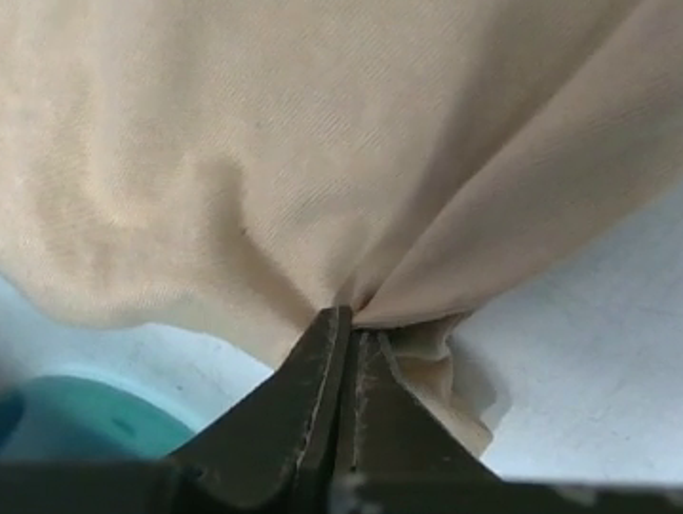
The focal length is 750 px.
Operator: Can the camera see the tan cloth right now? (Y/N)
Robot: Y.
